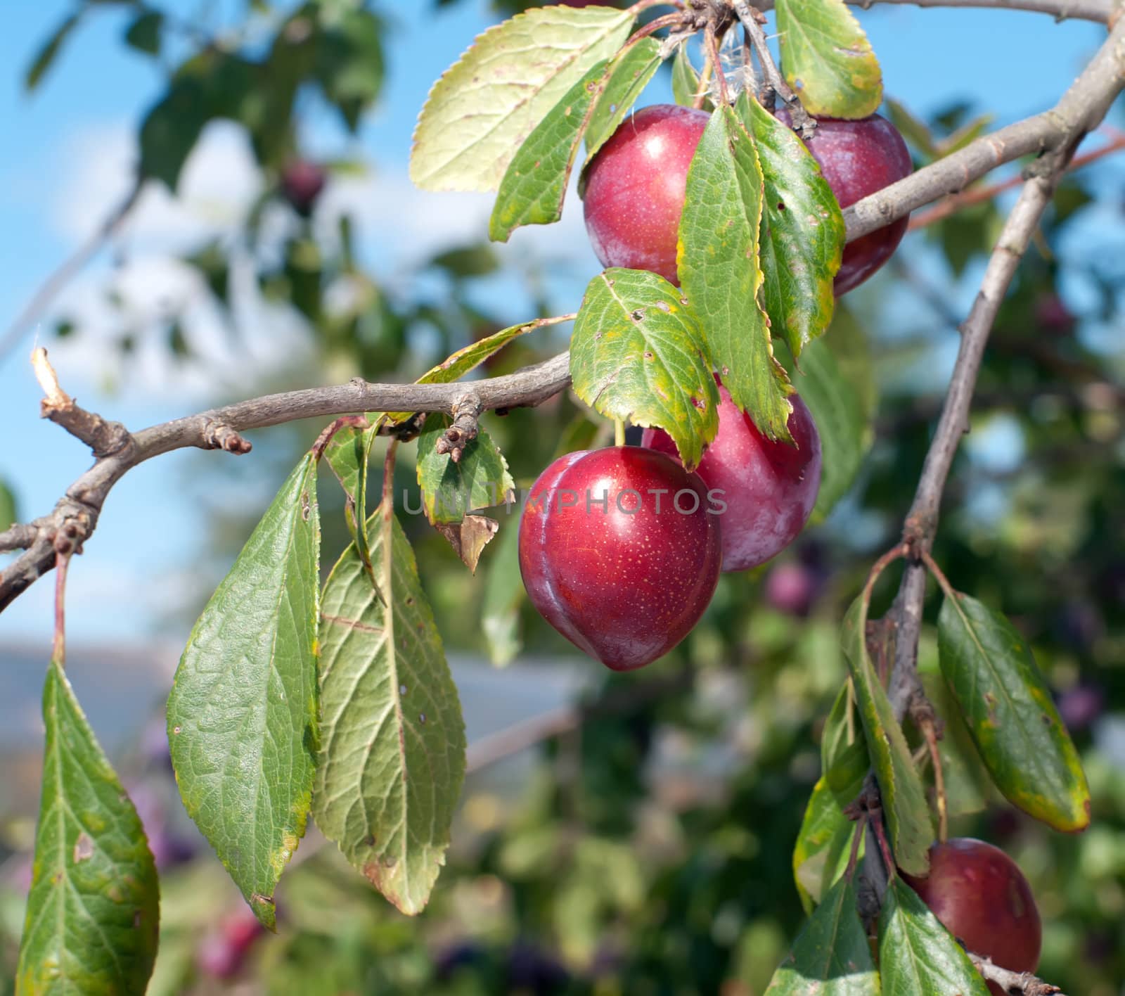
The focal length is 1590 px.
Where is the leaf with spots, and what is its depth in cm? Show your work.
Position in the image: (256, 698)
Opposite edges: (256, 914), (309, 455)
Size in pixels = √((309 - 256)² + (914 - 455)²) = 462 px
True size ≈ 8.7 cm
Distance = focal length × true size / size in pixels = 1590 × 8.7 / 462 = 29.9 cm
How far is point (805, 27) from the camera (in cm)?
34.2
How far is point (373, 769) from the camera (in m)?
0.344
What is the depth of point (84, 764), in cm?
28.0
